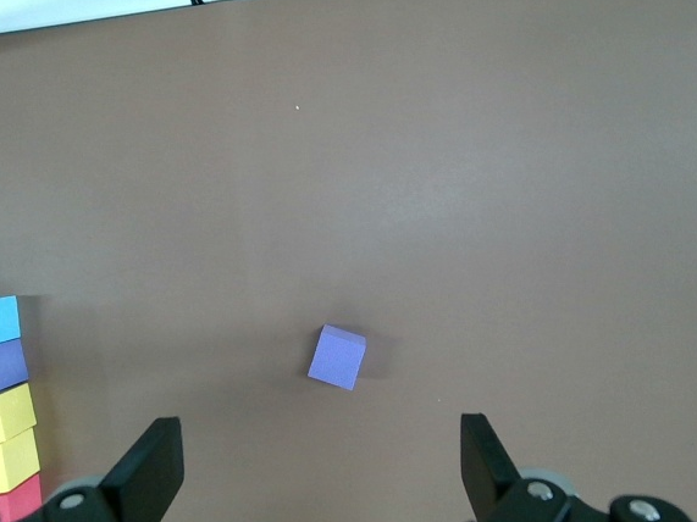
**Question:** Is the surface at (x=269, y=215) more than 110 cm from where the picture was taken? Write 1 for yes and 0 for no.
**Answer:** 0

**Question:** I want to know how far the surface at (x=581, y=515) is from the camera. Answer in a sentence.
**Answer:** From the viewpoint of this photo, the surface at (x=581, y=515) is 10 cm away.

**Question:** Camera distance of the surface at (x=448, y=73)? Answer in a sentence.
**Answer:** The range from the camera to the surface at (x=448, y=73) is 64 cm.

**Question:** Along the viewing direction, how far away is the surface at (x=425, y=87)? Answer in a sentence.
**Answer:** The camera sees the surface at (x=425, y=87) at a depth of 64 cm.

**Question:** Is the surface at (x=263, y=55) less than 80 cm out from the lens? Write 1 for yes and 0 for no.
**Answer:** 1

